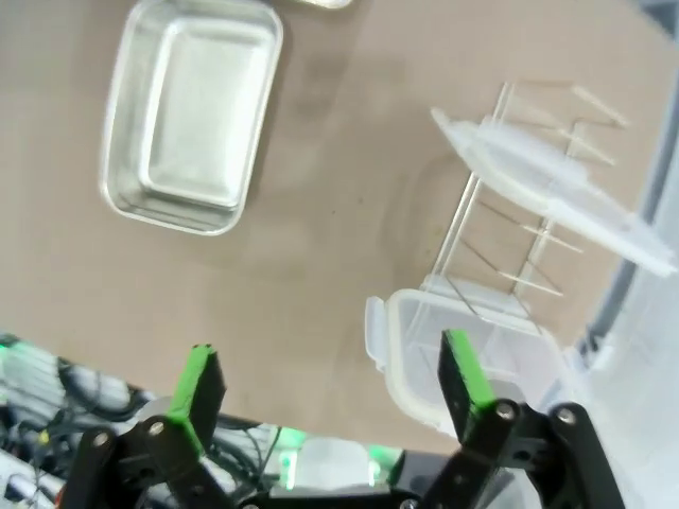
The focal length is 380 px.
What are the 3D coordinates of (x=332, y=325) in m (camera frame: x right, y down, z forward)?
(-0.007, 0.064, 0.390)

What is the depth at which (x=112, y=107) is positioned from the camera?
28.2cm

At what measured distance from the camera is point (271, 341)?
0.398 m

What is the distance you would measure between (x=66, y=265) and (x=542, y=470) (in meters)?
0.466

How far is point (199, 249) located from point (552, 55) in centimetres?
38.9

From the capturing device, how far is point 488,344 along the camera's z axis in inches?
13.37

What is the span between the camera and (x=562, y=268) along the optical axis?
366mm

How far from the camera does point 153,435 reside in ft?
0.280

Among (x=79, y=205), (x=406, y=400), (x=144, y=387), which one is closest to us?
(x=406, y=400)

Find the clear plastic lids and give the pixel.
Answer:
(553, 197)

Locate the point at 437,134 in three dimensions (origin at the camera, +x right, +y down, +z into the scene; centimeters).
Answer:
(8.6, -11.3, 32.1)

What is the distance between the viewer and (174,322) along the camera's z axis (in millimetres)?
390

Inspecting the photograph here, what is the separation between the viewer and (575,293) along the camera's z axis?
0.377 metres

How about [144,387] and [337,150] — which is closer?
[337,150]

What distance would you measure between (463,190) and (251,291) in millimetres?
224

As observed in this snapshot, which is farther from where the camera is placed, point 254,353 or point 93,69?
point 254,353

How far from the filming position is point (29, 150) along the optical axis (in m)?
0.314

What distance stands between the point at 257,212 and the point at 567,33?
0.349 metres
